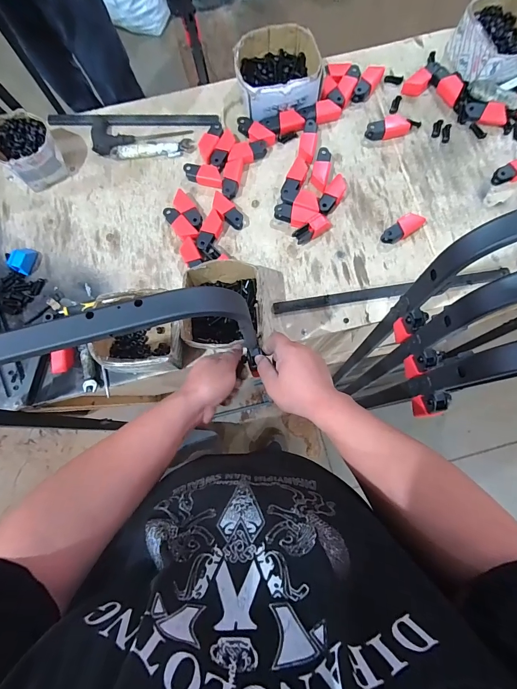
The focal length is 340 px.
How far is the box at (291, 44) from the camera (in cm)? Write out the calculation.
Edge pixels: (269, 25), (296, 108)
Actual span: about 18.9 cm
Apparent span = sqrt((296 - 269)^2 + (108 - 25)^2) = 87 px
Depth = focal length * actual span / apparent span = 340 * 18.9 / 87 = 73.9 cm
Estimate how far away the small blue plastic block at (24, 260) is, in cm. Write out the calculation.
Edge pixels: (5, 261), (38, 261)
Actual span: about 6.6 cm
Apparent span = 38 - 5 = 33 px
Depth = focal length * actual span / apparent span = 340 * 6.6 / 33 = 68.0 cm
